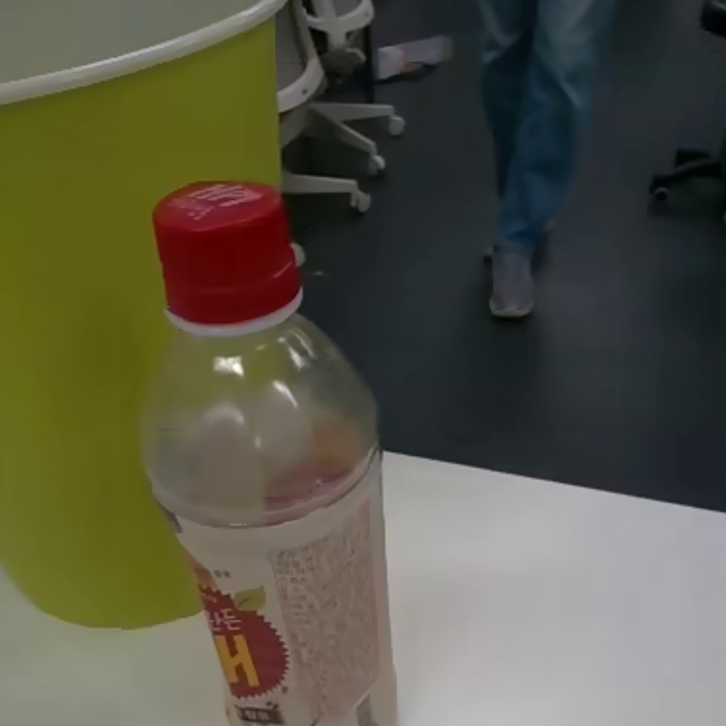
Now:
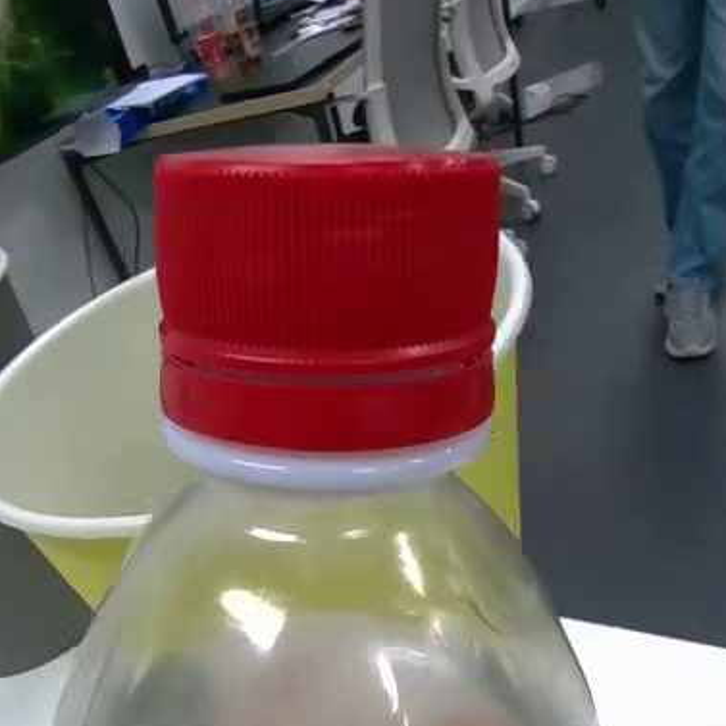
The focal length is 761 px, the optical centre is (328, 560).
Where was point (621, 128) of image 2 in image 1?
[465, 102]
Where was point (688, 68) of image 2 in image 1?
[523, 39]
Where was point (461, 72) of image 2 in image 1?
[315, 11]
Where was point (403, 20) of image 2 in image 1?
out of view
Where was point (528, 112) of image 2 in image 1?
[380, 73]
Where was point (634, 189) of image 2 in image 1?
[473, 160]
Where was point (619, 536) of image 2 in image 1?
hidden
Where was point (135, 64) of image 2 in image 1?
out of view
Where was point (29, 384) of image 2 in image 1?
out of view
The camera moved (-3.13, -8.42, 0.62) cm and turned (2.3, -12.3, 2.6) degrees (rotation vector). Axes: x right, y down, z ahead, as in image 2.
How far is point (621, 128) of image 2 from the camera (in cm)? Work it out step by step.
Same point in image 1: (465, 102)
Lens distortion: too large to triangulate
Depth by eye ≈ 302.3 cm
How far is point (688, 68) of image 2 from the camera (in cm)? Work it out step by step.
Same point in image 1: (523, 39)
Lens distortion: too large to triangulate
Depth by eye ≈ 168.7 cm
